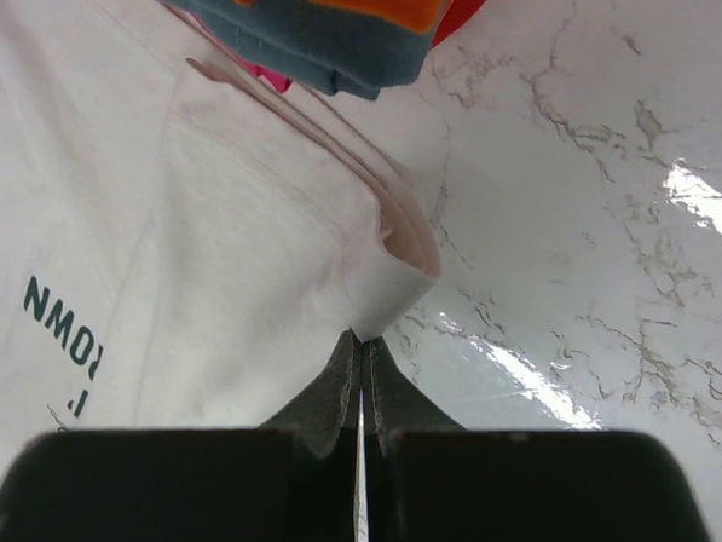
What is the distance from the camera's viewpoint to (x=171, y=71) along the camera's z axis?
0.649ft

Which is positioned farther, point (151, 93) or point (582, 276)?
point (151, 93)

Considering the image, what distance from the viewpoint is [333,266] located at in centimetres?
18.3

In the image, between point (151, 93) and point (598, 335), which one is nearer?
point (598, 335)

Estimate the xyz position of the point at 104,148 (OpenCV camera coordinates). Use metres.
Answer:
(-0.123, -0.059, 0.228)

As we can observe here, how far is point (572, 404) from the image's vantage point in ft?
0.52

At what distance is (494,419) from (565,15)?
134 millimetres

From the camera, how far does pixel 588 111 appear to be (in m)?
0.14

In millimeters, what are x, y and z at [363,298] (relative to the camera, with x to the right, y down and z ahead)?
(1, 9, 162)

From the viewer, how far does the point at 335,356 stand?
0.396ft

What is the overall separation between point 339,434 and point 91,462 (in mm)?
45

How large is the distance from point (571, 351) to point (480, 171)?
6.7 cm

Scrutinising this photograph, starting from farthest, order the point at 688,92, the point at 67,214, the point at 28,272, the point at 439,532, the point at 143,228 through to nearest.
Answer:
1. the point at 28,272
2. the point at 67,214
3. the point at 143,228
4. the point at 688,92
5. the point at 439,532

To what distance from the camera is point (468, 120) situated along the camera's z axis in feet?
0.50

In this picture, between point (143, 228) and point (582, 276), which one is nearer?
point (582, 276)

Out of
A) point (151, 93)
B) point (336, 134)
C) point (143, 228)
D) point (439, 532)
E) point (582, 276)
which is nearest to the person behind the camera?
point (439, 532)

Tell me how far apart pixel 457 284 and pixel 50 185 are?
0.726 feet

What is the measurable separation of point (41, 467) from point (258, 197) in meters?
0.17

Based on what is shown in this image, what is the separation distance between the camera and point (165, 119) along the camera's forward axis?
0.21 metres

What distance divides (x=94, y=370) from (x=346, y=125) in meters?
0.21

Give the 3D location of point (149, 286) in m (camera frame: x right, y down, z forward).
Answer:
(-0.105, 0.008, 0.235)

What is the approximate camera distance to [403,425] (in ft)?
0.26

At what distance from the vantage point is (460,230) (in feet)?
0.53
